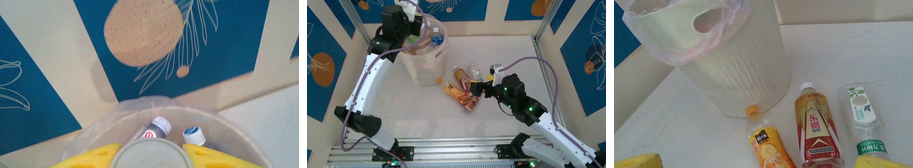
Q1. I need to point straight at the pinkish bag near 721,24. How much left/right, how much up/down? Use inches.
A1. left by 2.0 and up by 1.5

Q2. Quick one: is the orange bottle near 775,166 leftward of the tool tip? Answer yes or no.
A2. No

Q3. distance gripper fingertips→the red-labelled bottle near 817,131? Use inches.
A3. 9.7

